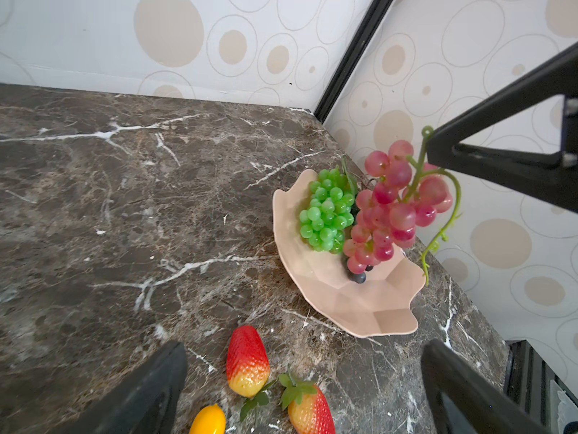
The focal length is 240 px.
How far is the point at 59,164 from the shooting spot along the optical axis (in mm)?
299

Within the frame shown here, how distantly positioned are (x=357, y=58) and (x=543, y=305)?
0.670m

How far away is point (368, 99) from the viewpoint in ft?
2.106

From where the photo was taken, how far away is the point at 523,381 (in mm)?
416

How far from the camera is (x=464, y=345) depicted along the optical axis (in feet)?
1.333

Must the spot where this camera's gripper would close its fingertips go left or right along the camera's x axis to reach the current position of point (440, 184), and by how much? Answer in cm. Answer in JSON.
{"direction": "right", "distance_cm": 9.6}

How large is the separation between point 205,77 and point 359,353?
52.6 centimetres

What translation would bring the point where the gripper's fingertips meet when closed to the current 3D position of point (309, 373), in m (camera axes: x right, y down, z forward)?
(0.019, 0.115, 0.182)

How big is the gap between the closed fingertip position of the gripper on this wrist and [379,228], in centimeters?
11.7

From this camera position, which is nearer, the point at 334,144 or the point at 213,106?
the point at 213,106

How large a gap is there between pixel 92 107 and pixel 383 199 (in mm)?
425

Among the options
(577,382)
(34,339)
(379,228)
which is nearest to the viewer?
(379,228)

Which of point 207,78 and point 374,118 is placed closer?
point 207,78

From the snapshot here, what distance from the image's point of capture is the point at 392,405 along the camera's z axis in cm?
29.4

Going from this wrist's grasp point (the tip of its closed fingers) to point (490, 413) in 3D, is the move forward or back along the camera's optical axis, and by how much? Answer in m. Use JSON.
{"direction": "back", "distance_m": 0.035}

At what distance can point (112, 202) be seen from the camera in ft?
0.979

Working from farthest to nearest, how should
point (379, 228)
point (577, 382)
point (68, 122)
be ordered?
point (577, 382)
point (68, 122)
point (379, 228)

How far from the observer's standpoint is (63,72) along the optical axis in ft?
1.208

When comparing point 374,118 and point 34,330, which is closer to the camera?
point 34,330

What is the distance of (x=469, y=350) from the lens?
15.96 inches

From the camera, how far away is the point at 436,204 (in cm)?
15.7

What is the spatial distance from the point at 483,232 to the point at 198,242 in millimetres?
580

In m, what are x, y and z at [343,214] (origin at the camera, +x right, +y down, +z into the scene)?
(0.082, -0.004, 0.360)

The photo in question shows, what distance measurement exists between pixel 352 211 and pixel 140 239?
0.929 feet

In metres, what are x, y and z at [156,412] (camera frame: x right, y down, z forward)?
(-0.043, 0.060, 0.083)

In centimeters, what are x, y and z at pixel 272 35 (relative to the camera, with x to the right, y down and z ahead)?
(-3.1, -34.6, 49.8)

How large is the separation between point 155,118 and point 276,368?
0.394 meters
